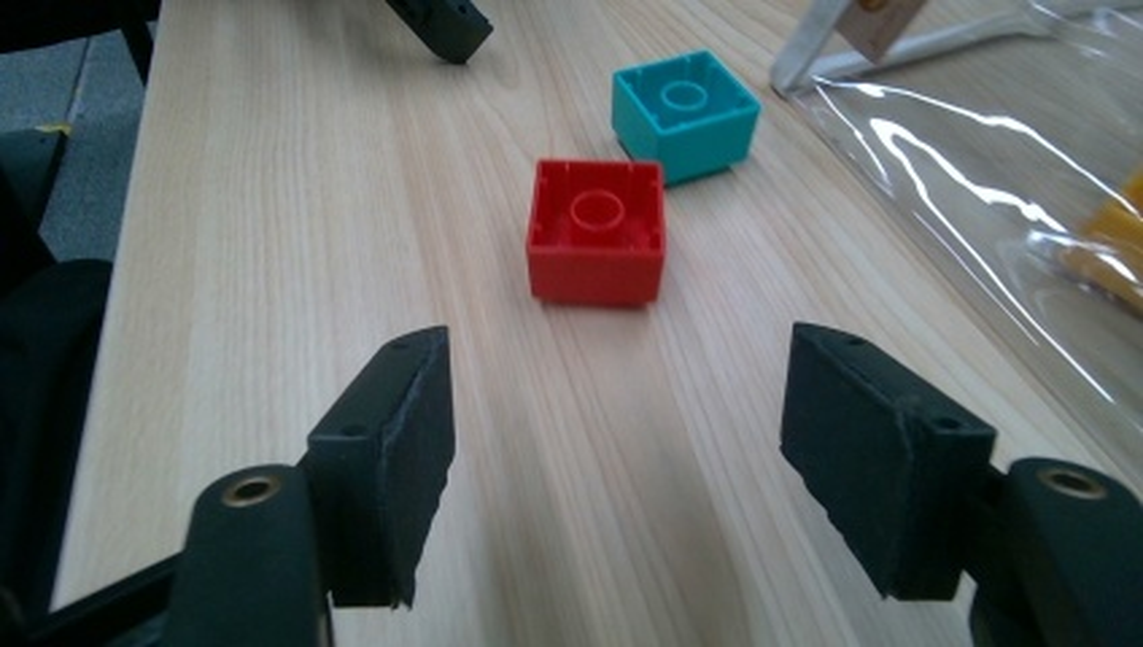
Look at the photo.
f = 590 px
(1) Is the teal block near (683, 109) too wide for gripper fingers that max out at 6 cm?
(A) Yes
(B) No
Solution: (B)
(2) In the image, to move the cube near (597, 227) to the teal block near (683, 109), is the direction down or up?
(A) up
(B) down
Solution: (A)
